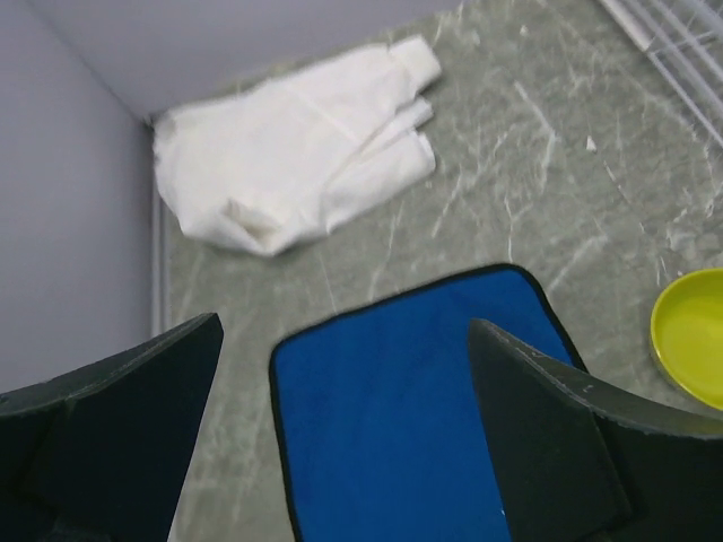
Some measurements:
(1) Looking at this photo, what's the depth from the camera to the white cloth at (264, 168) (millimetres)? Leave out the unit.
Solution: 535
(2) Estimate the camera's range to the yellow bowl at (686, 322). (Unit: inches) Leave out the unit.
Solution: 14.7
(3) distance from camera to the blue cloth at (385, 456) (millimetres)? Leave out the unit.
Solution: 390
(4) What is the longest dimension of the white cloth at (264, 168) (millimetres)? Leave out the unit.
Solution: 340
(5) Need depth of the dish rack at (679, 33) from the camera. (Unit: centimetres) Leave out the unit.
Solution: 49.6
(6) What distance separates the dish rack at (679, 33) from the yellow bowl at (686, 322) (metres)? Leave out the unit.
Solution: 0.347
